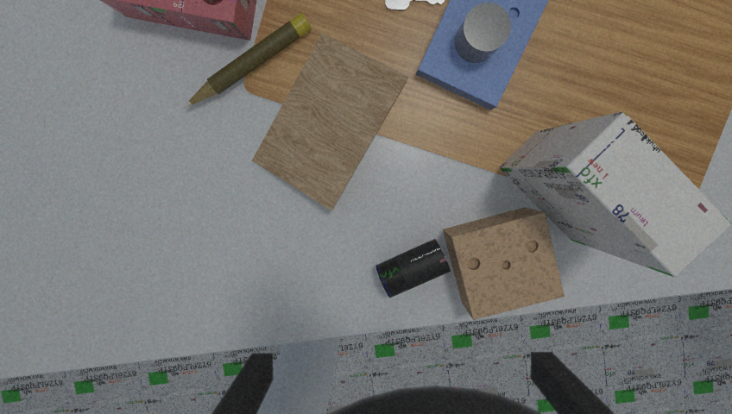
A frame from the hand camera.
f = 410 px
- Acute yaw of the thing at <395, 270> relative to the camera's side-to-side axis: 25°
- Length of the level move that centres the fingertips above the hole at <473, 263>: 3 inches
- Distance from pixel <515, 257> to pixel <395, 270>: 4 inches
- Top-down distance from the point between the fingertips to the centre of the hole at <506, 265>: 4 inches
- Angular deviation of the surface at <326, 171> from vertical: 75°
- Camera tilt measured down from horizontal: 85°
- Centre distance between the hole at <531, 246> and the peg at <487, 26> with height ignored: 7 inches
